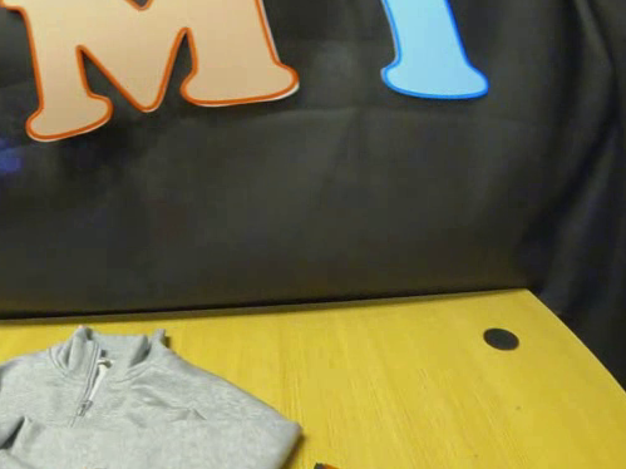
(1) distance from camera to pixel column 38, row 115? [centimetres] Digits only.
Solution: 44.0
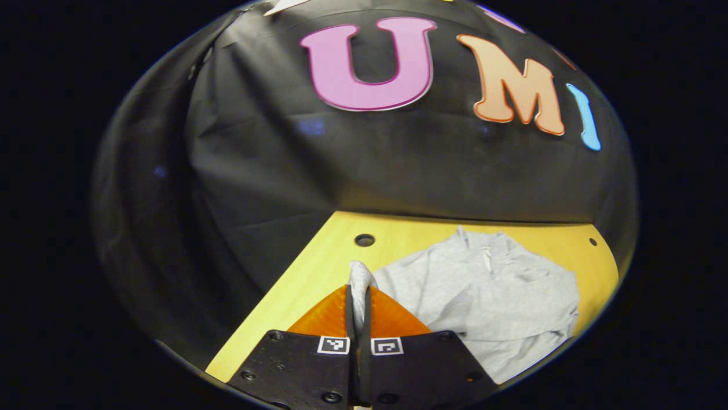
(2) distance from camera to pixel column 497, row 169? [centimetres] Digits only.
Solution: 36.9
